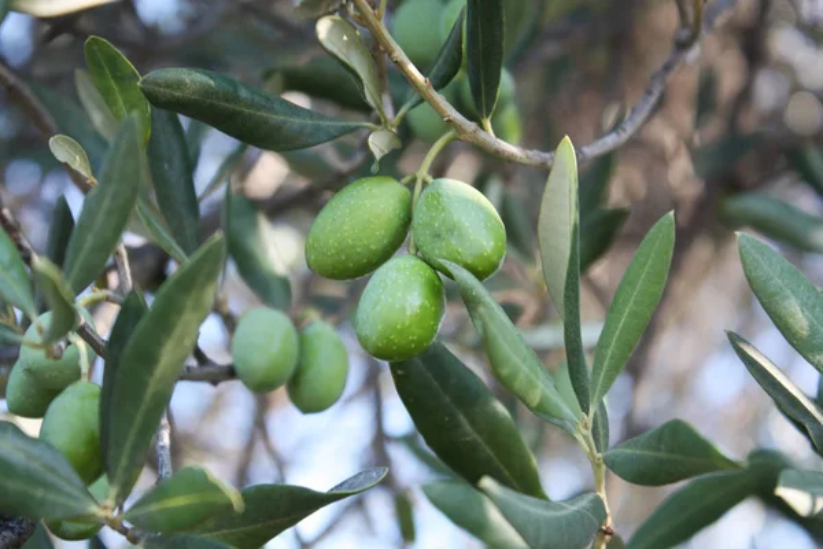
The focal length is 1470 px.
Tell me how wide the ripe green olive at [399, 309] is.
~1.7 centimeters

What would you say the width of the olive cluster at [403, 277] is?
~3.9 centimeters

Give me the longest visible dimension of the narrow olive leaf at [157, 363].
~5.3 centimeters

